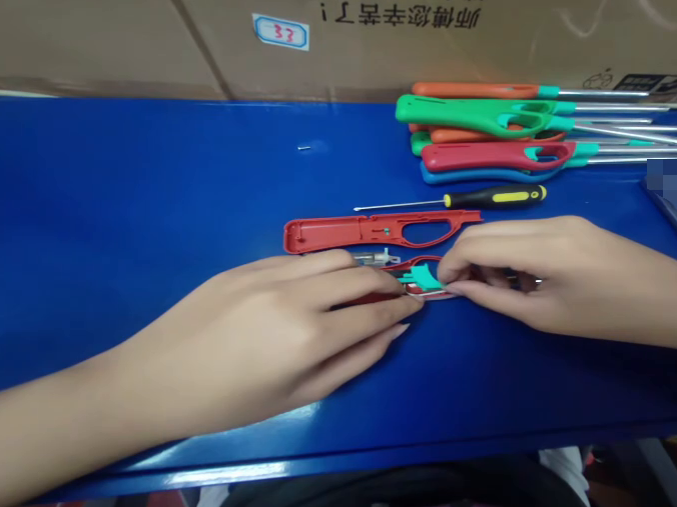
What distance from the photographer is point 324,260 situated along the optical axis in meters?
0.167

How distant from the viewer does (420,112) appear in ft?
0.803

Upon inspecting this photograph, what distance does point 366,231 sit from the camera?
0.244 metres

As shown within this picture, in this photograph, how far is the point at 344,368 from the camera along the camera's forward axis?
16.7 cm

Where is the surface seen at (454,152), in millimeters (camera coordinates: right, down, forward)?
(93, -108, 242)

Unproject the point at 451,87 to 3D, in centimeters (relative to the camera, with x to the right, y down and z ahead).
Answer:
(10.7, -21.0, 28.2)

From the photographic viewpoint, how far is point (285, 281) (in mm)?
151

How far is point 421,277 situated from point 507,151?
16.1 centimetres

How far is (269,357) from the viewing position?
0.132 meters

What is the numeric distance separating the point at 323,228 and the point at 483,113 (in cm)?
18.4

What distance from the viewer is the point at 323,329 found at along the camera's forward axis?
13.6 cm

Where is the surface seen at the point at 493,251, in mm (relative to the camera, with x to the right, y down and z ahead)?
(76, -1, 146)

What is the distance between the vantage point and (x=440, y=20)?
0.794 feet

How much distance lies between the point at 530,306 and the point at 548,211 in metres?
0.148

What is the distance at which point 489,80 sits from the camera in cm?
29.2
